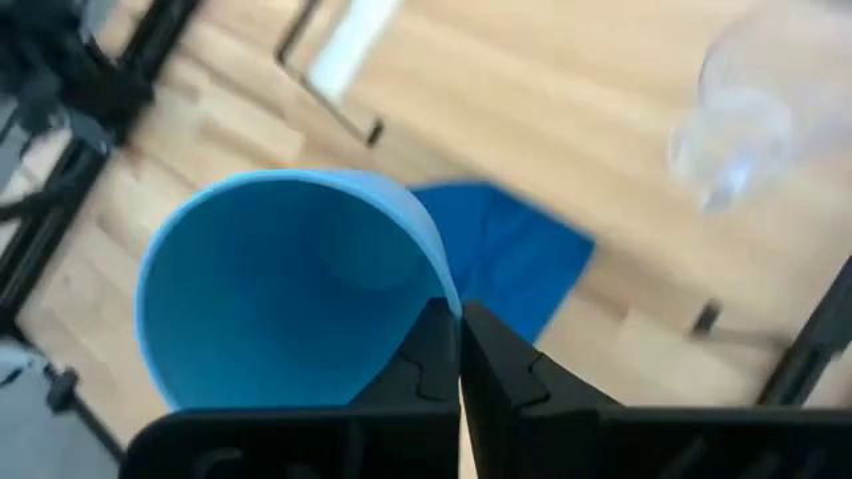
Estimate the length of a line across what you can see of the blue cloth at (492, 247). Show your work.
Actual span ≈ 18.1 cm
Endpoints: (418, 199), (564, 294)
Apparent span = √((564 - 418)² + (294 - 199)²) = 174 px
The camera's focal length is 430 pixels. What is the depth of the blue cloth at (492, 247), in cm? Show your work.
Depth = focal length × actual span / apparent span = 430 × 18.1 / 174 = 44.7 cm
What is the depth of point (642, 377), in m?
0.39
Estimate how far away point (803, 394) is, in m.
0.34
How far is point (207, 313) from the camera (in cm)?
12.4
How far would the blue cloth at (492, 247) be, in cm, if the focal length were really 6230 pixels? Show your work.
Depth = focal length × actual span / apparent span = 6230 × 18.1 / 174 = 648.1 cm
